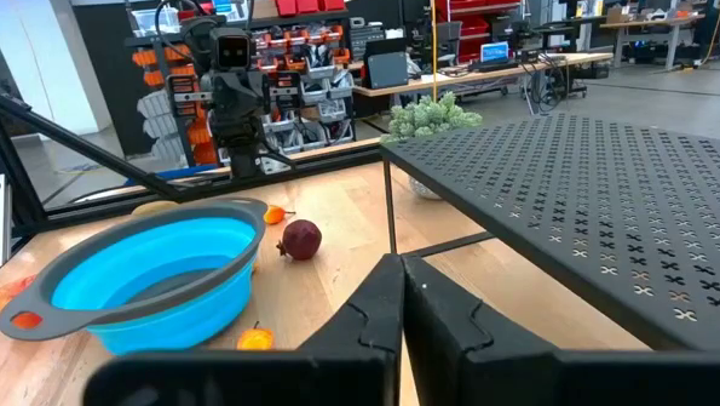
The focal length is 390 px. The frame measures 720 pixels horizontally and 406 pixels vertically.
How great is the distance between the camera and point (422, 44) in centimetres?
276.4

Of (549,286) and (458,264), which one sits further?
(458,264)

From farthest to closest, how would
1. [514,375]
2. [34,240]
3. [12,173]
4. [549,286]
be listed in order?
[12,173]
[34,240]
[549,286]
[514,375]

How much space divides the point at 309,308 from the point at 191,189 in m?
0.373

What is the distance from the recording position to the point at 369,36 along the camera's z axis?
2.366 m

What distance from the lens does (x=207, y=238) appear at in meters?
0.403

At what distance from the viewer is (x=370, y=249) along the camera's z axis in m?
0.410

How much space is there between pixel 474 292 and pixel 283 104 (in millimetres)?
2196

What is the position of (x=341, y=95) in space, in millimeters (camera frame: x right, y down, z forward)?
(-112, -661, 2413)

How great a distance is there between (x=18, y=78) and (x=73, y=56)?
49.8 cm

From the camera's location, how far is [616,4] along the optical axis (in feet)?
13.603

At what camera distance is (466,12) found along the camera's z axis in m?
3.534

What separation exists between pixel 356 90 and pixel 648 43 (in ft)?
12.236

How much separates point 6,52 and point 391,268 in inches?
191.32

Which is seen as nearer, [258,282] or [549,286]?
[549,286]

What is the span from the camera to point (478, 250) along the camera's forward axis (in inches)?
15.36

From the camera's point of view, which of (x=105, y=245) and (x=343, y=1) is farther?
(x=343, y=1)

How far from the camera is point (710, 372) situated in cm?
3.4

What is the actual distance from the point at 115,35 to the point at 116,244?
3.960m

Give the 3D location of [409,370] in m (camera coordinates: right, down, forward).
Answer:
(0.035, 0.117, 0.274)

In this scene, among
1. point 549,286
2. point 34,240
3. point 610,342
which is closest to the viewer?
point 610,342

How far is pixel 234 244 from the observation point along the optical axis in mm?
391

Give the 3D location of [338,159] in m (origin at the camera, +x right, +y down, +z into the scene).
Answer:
(-0.036, -0.072, 0.652)
